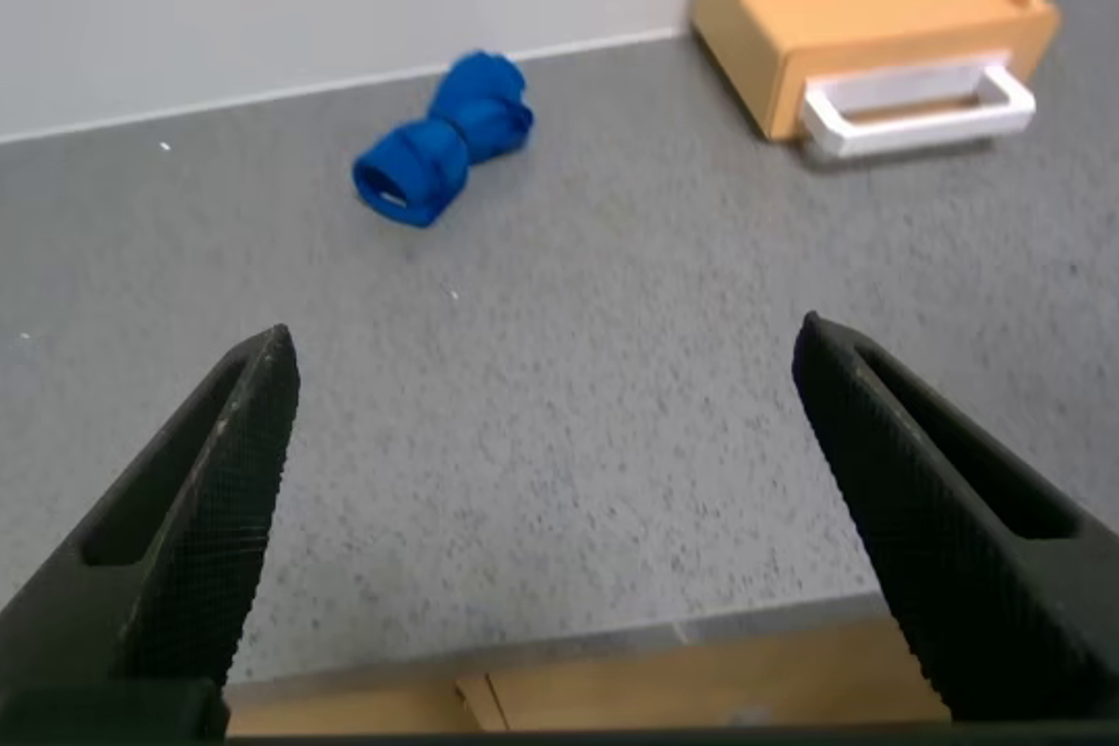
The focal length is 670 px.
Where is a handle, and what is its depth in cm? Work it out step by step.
Location: (900, 85)
Endpoints: (805, 122), (1027, 91)
Size in the image = sqrt((1027 - 805)^2 + (122 - 91)^2) = 224 px
Physical size: about 15.3 cm
Depth = focal length * physical size / size in the image = 670 * 15.3 / 224 = 45.8 cm
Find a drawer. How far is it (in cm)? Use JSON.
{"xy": [788, 44], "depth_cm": 47.7}
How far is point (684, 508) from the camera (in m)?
0.348
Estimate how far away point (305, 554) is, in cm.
35.4
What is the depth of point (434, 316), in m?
0.454
